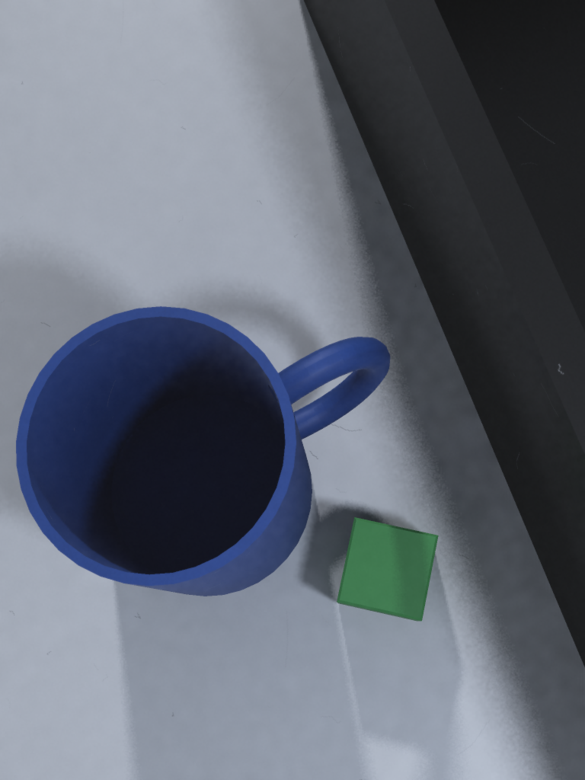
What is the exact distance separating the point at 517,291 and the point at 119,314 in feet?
0.361

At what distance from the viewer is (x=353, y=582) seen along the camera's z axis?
36.0 cm

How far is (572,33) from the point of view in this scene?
427 millimetres

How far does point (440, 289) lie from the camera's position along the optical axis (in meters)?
0.381

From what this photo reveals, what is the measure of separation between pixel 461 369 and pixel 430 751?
0.138 metres

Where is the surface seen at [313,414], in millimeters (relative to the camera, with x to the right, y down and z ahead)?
(7, 9, 372)

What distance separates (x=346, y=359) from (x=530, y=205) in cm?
14.1

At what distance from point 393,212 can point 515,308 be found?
0.456 feet

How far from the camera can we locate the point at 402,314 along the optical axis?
1.342 ft

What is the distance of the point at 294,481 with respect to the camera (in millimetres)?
302

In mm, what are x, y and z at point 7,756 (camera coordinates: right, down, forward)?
(-102, 131, 383)

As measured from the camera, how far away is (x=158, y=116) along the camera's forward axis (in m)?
0.433

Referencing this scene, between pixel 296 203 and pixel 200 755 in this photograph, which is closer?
pixel 200 755

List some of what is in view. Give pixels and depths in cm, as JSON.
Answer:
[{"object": "mug", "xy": [180, 448], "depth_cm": 39.9}]

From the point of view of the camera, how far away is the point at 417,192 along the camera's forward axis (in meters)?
0.359

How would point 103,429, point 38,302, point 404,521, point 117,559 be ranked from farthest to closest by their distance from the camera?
point 38,302 > point 404,521 > point 103,429 > point 117,559

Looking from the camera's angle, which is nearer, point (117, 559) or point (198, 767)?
point (117, 559)

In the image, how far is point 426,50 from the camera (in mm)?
301
